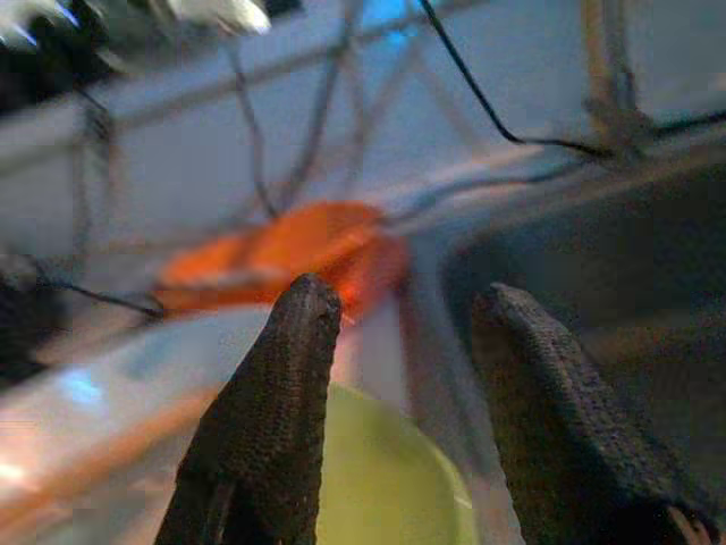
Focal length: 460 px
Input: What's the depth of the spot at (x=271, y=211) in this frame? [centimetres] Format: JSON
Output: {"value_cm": 51.0}
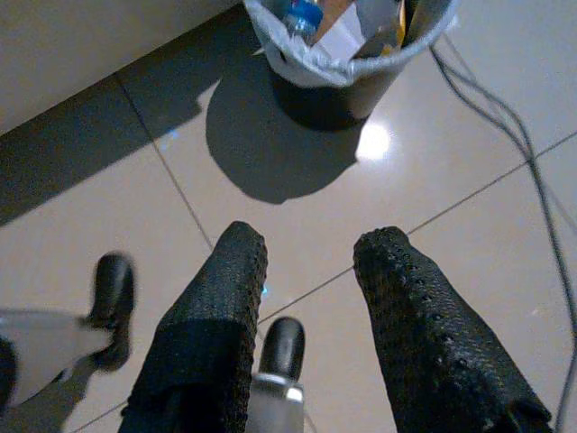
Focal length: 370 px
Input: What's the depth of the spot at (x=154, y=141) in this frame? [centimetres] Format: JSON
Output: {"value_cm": 67.0}
